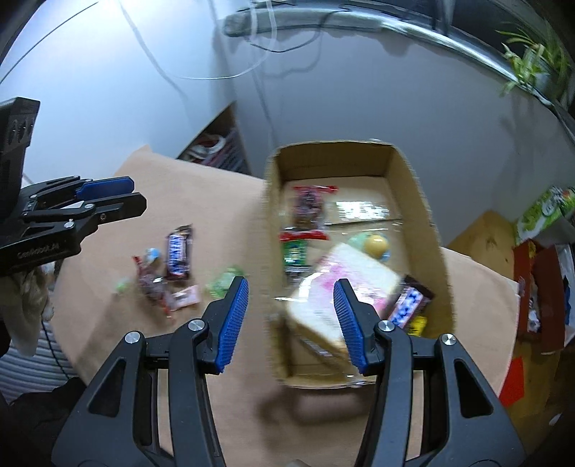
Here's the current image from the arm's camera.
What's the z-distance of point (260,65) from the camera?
52.1 centimetres from the camera.
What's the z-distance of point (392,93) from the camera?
43.6 centimetres from the camera.
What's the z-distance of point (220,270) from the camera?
26.0 centimetres from the camera.
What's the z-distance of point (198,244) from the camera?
27.8 centimetres from the camera.
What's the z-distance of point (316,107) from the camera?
58.4 centimetres from the camera.
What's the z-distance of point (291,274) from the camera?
24.3 centimetres from the camera.
